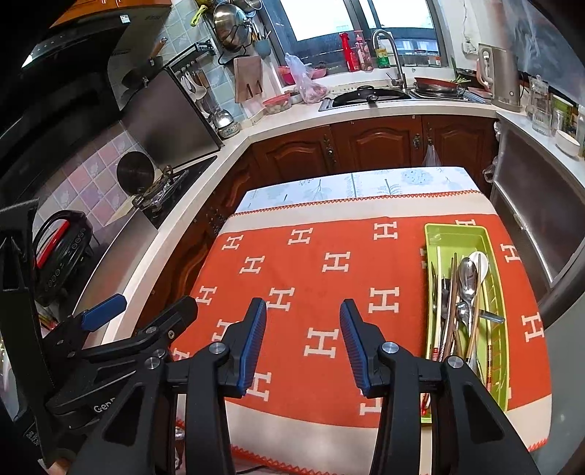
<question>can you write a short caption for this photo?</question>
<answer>A robot gripper reaches over a kitchen table with a red patterned cover and a tray of utensils.</answer>
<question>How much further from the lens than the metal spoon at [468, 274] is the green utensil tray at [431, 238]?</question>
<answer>about 8.3 cm</answer>
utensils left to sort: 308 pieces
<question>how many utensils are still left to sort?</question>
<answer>There are 308 pieces left to sort.</answer>
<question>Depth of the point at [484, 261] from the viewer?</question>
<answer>about 27.1 cm</answer>
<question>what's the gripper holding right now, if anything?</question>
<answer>nothing, it's empty</answer>
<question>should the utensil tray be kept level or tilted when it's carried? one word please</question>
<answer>level</answer>
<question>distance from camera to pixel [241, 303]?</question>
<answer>about 40.0 cm</answer>
